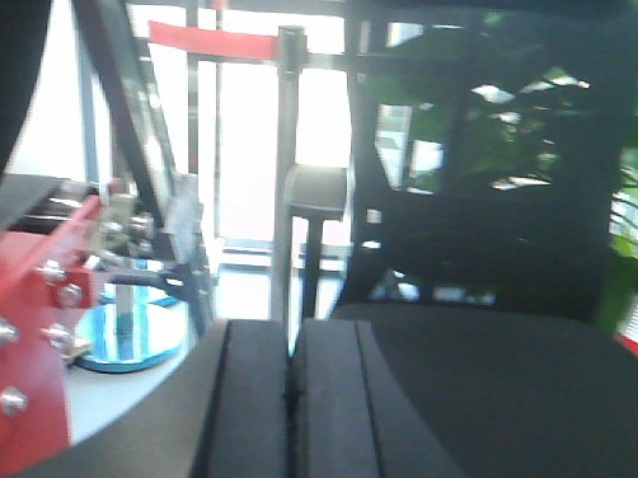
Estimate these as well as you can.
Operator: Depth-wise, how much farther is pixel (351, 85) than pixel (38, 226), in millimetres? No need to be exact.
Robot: 533
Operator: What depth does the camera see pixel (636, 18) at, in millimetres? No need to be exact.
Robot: 1005
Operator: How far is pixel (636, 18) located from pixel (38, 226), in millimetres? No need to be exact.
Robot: 940
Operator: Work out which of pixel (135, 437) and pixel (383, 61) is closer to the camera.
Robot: pixel (135, 437)
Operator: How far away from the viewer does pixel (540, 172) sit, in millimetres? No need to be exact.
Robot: 1068
